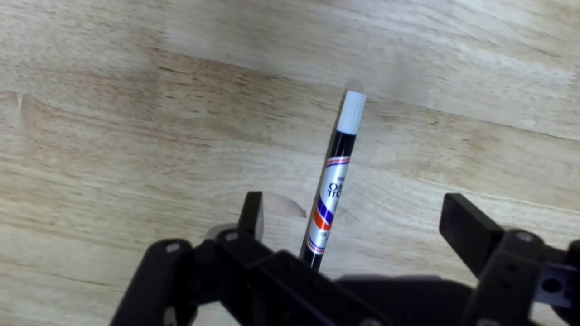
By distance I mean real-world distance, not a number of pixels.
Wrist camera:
point-to-point distance the spot at (232, 21)–the spot at (297, 294):
7.8 in
depth at the spot at (396, 288):
3.6 in
the spot at (504, 270)-to-spot at (232, 163) depth gap:
6.4 in
Distance (the spot at (396, 288), the spot at (504, 270)):
1.2 in
est. distance the spot at (232, 163) to the spot at (422, 110):
5.7 in
